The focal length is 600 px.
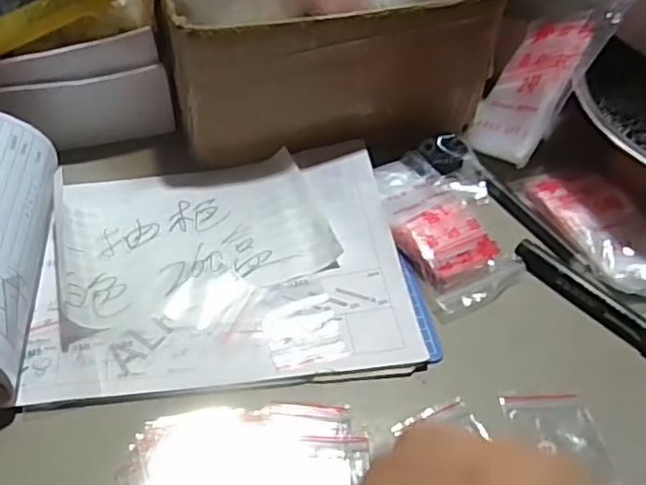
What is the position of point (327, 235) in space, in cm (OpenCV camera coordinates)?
(0.1, -0.4, 45.0)

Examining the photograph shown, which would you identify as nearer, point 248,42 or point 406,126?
point 248,42

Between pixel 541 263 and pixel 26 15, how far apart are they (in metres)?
0.44

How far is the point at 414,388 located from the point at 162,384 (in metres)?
0.16

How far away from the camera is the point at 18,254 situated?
1.216 feet

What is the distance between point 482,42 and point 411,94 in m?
0.07

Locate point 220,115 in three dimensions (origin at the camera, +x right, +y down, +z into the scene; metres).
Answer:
(-0.084, -0.100, 0.486)

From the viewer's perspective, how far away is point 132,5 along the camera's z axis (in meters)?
0.59

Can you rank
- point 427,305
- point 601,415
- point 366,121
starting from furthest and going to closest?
point 366,121
point 427,305
point 601,415

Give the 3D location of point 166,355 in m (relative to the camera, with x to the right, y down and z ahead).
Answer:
(-0.104, 0.075, 0.378)

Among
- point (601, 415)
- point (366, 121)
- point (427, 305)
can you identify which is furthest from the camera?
point (366, 121)

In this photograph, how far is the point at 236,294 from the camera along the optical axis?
415mm

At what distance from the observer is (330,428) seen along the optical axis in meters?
0.35

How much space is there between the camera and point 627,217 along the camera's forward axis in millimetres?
465

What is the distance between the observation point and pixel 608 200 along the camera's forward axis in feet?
1.56

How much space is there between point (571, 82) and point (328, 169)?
0.619 ft

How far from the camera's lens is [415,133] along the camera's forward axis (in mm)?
568

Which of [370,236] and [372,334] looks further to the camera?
[370,236]

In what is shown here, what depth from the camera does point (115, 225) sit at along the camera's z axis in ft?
1.51

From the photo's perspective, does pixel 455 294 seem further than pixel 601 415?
Yes

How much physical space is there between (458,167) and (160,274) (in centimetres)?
25.9

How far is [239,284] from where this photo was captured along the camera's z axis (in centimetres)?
42.2

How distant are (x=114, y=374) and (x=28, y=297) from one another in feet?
0.25
